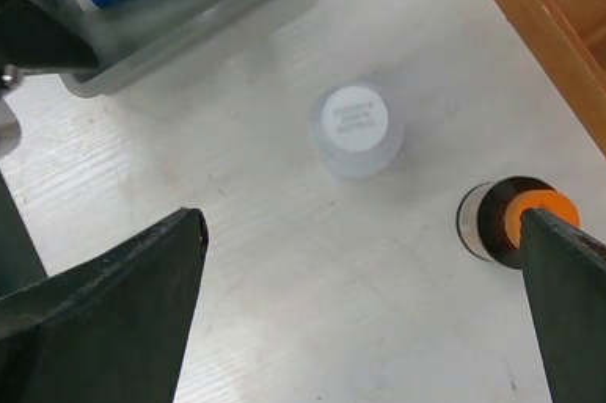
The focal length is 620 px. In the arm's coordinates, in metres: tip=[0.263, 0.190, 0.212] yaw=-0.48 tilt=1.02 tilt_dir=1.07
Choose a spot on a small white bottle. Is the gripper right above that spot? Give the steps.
Small white bottle: pixel (357, 132)
Spot straight below the gripper: (350, 226)
Offset right in the picture ≈ 0.002 m
Offset up in the picture ≈ 0.038 m
Picture right, in the arm's axes = (cos(yaw), sin(yaw)) = (cos(-0.48), sin(-0.48)) = (0.887, -0.462)
Picture up, in the arm's axes = (-sin(yaw), cos(yaw)) = (0.462, 0.887)
Move = offset right × picture right + offset up × picture up = 0.002 × (0.887, -0.462) + 0.038 × (0.462, 0.887) = (0.019, 0.033) m
Goal = tip + move = (0.263, 0.190) + (0.019, 0.033) = (0.282, 0.223) m
Length of the move = √(0.019² + 0.033²) = 0.038 m
Lined up (within 0.02 m)? 0.038 ≥ 0.02, so no
